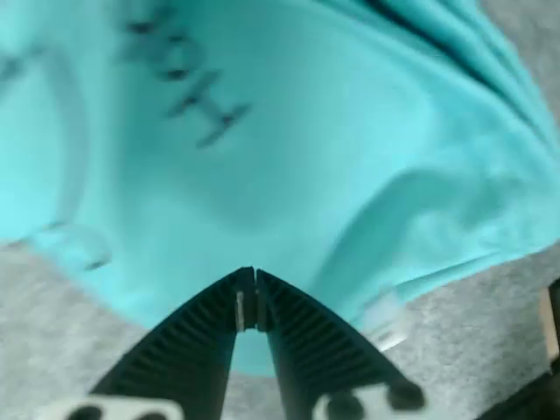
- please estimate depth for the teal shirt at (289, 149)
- It's about 124 millimetres away.
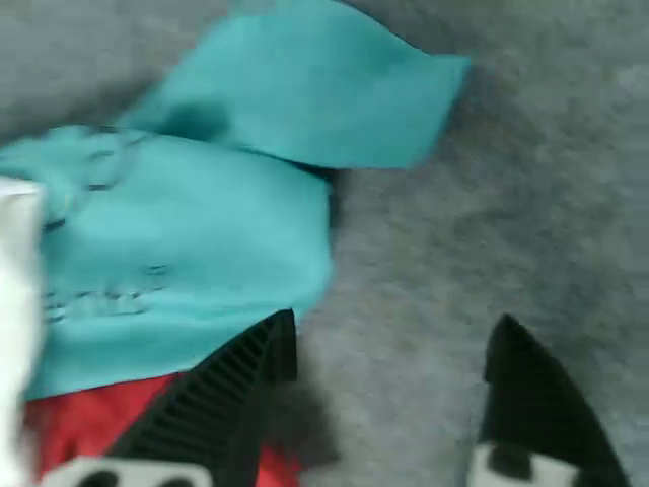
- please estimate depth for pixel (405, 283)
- It's about 230 millimetres away.
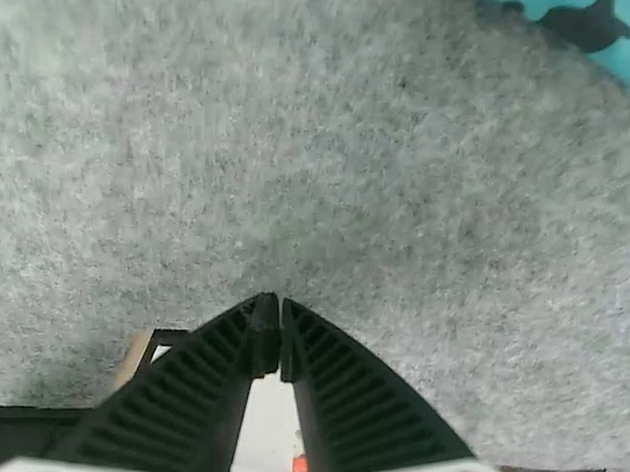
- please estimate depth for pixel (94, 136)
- It's about 187 millimetres away.
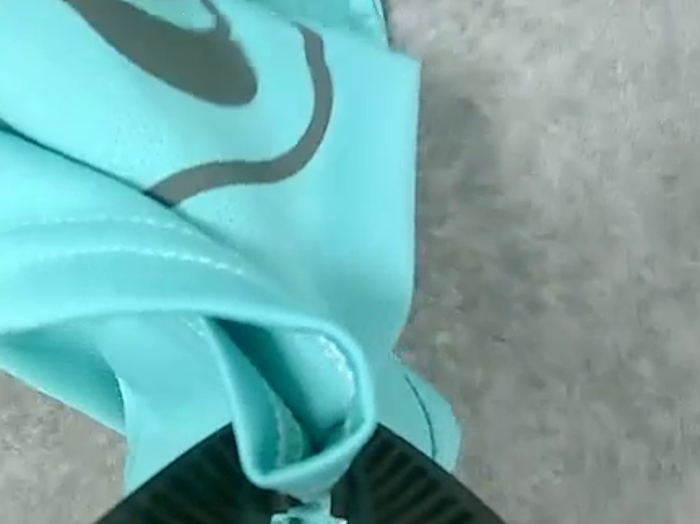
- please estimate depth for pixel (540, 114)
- It's about 231 millimetres away.
